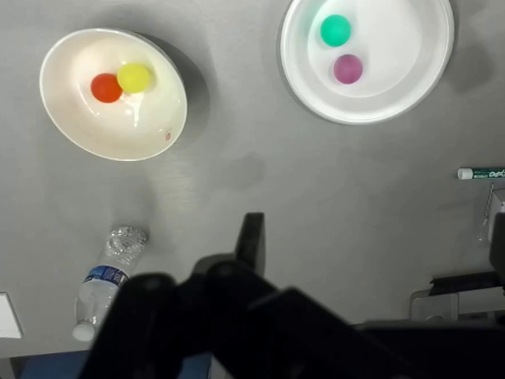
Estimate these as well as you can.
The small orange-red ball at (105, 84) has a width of 0.036 m.
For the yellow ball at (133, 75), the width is 0.040 m.
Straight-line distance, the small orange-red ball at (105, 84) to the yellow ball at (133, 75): 0.044 m.
